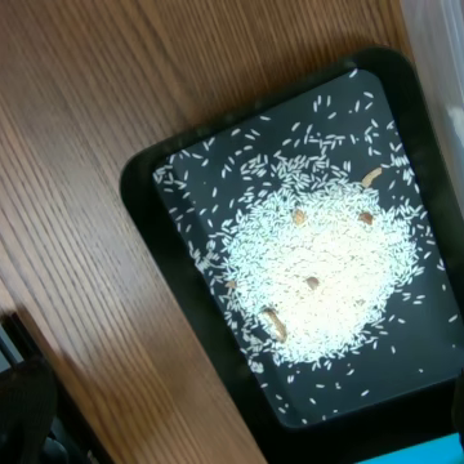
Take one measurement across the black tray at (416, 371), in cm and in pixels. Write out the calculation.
Actual size: about 20.9 cm
Opposite edges: (198, 336), (460, 217)
Apparent size = sqrt((460 - 198)^2 + (336 - 217)^2) = 288 px
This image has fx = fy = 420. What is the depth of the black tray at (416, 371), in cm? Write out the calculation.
Depth = focal length * actual size / apparent size = 420 * 20.9 / 288 = 30.5 cm
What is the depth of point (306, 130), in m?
0.28
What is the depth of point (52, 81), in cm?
28.1
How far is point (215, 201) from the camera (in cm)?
29.7
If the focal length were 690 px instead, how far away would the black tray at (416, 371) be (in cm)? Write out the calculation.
Depth = focal length * actual size / apparent size = 690 * 20.9 / 288 = 50.1 cm
